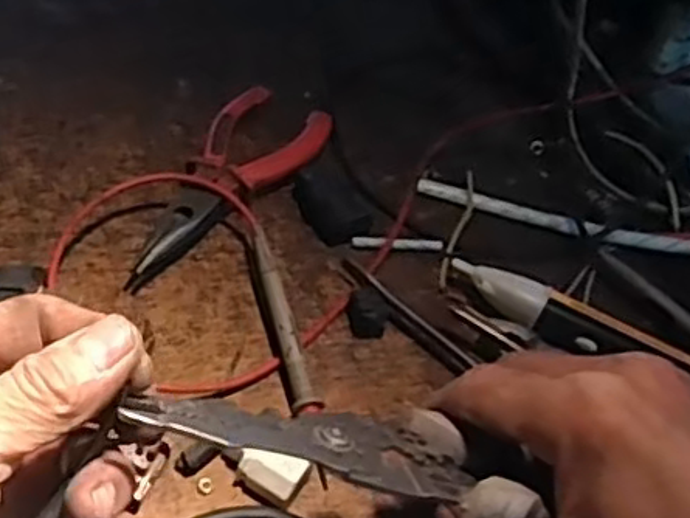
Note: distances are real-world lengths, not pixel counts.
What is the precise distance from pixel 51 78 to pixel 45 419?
296mm

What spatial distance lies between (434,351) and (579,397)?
13.0 cm

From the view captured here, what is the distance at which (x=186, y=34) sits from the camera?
0.529 metres

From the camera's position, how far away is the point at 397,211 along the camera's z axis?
45.6 cm

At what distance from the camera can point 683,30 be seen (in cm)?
55.9

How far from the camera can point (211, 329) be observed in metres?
0.392

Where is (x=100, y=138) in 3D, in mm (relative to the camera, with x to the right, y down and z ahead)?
(-125, -62, 461)

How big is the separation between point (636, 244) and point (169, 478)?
255 mm

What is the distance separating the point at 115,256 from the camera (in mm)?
411

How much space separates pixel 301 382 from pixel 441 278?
98mm

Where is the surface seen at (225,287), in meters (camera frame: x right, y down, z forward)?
(-0.054, 0.013, 0.410)

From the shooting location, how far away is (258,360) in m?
0.387

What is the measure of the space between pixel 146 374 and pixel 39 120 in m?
0.243

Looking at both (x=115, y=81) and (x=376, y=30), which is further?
(x=376, y=30)

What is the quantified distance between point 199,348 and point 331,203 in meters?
0.101

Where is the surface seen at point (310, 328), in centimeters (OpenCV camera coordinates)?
(-1.5, 3.0, 40.2)

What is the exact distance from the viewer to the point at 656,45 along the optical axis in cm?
57.1

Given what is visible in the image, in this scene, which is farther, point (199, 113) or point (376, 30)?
point (376, 30)

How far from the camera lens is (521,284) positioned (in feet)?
1.371

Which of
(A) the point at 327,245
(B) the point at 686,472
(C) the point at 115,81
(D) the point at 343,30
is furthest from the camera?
(D) the point at 343,30

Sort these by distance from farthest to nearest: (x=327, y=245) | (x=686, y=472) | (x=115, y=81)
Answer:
(x=115, y=81) > (x=327, y=245) > (x=686, y=472)

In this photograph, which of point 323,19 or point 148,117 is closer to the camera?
point 148,117

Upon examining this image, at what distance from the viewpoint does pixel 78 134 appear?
1.506 ft
